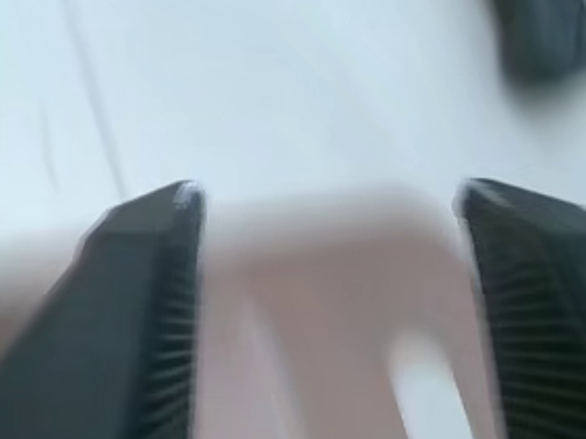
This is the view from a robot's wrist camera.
Is the separation between the spot at [504, 40] and the camera under 630 millimetres? (Y/N)
=> Y
depth from camera for the spot at [123, 286]
In millimeters, please. Number only.
=> 71
Tell which is farther away: the spot at [518, 110] or the spot at [156, 330].
=> spot at [518, 110]
depth of the spot at [512, 206]
In millimeters, please. Number only.
=> 87
Distance of the spot at [431, 59] from the lens? In millimeters, please. Number only.
=> 398
